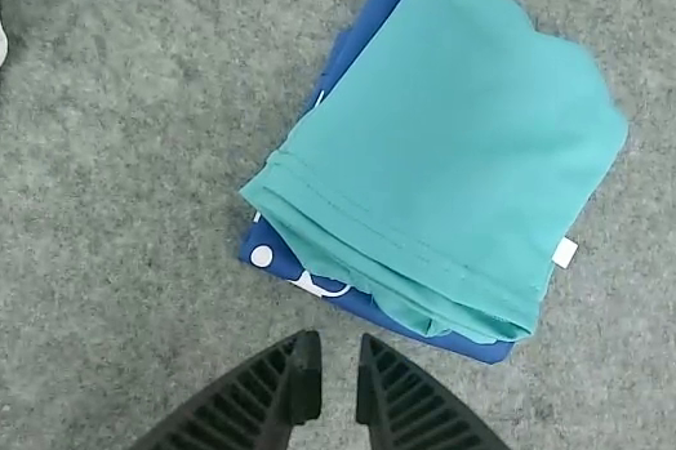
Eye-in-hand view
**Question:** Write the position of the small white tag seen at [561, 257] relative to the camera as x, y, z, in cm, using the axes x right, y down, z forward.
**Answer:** 11.2, 0.4, 30.1

